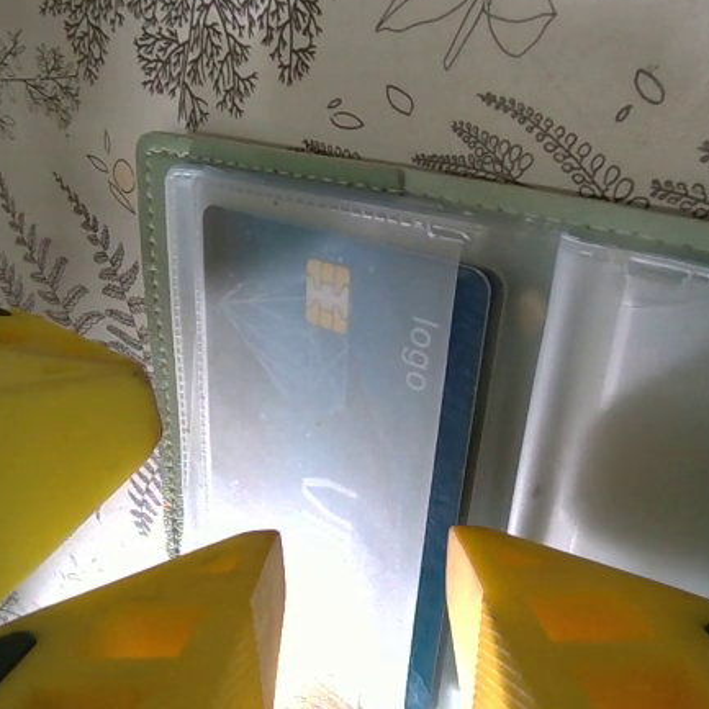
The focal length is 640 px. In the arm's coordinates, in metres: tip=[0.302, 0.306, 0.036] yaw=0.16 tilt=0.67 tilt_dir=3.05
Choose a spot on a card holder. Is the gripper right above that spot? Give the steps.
Card holder: pixel (650, 410)
Spot straight below the gripper: (439, 494)
Offset right in the picture ≈ 0.031 m
Offset up in the picture ≈ 0.023 m
Picture right, in the arm's axes = (cos(yaw), sin(yaw)) = (cos(0.16), sin(0.16)) = (0.987, 0.159)
Picture up, in the arm's axes = (-sin(yaw), cos(yaw)) = (-0.159, 0.987)
Move = offset right · picture right + offset up · picture up = 0.031 · (0.987, 0.159) + 0.023 · (-0.159, 0.987) = (0.027, 0.028) m
New position = tip + move = (0.302, 0.306) + (0.027, 0.028) = (0.329, 0.334) m
Length of the move = √(0.027² + 0.028²) = 0.039 m
Lined up (within 0.02 m)? 0.039 ≥ 0.02, so no
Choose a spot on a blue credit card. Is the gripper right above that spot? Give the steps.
Blue credit card: pixel (344, 390)
Spot straight below the gripper: (439, 494)
Offset right in the picture ≈ -0.020 m
Offset up in the picture ≈ 0.014 m
Picture right, in the arm's axes = (cos(yaw), sin(yaw)) = (cos(0.16), sin(0.16)) = (0.987, 0.159)
Picture up, in the arm's axes = (-sin(yaw), cos(yaw)) = (-0.159, 0.987)
Move = offset right · picture right + offset up · picture up = -0.020 · (0.987, 0.159) + 0.014 · (-0.159, 0.987) = (-0.022, 0.011) m
New position = tip + move = (0.302, 0.306) + (-0.022, 0.011) = (0.280, 0.317) m
Length of the move = √((-0.022)² + 0.011²) = 0.025 m
Lined up (within 0.02 m)? 0.025 ≥ 0.02, so no
